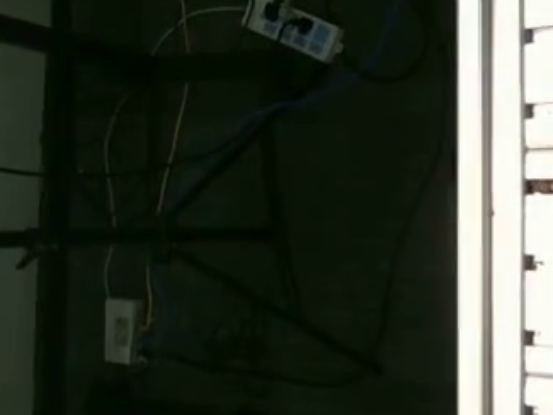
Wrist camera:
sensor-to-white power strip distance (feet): 4.1
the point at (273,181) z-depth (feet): 4.2
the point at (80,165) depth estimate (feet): 5.0
